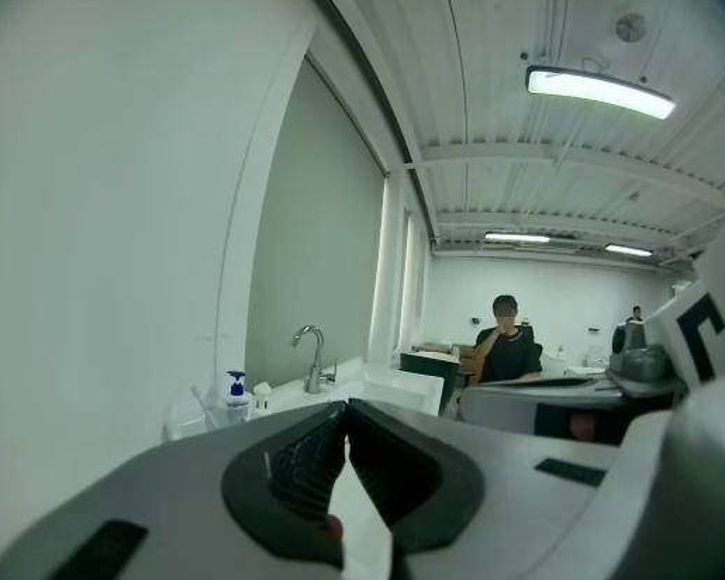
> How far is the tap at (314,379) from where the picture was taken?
0.72 meters.
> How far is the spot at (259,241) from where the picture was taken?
0.77 meters.
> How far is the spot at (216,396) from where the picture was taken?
0.43 meters.
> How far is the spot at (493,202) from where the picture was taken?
2.82 meters.
